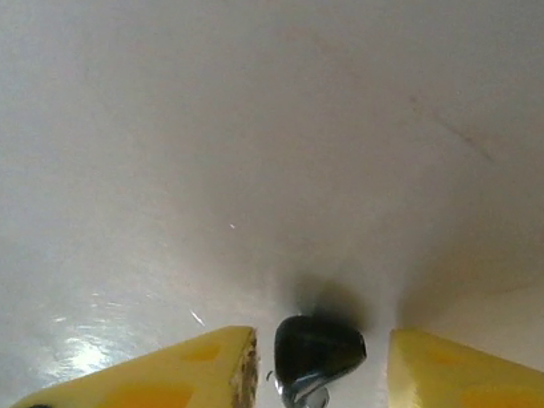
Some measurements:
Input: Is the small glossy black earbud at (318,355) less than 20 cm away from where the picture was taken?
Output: yep
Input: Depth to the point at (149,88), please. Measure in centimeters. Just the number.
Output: 7.7
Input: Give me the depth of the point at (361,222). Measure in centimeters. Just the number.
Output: 7.9
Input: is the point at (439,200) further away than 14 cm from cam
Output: nope
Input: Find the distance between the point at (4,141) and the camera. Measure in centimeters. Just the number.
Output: 9.8
